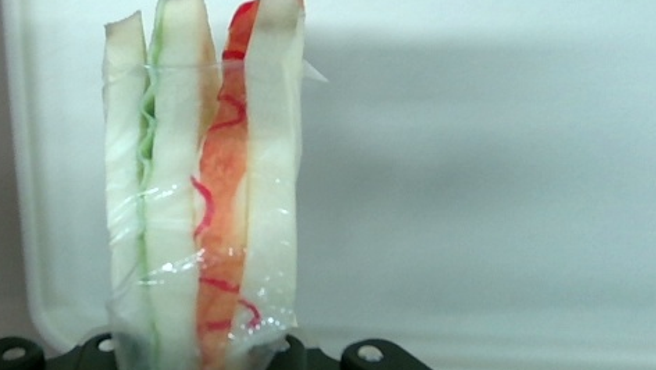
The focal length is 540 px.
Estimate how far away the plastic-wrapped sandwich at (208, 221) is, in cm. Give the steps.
Physical size ≈ 3.8 cm
Opposite edges: (109, 221), (295, 221)
Apparent size = 295 - 109 = 186 px
Distance from the camera = focal length · physical size / apparent size = 540 · 3.8 / 186 = 11.0 cm
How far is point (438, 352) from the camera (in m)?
0.293
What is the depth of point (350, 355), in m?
0.114
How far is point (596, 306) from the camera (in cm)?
28.4
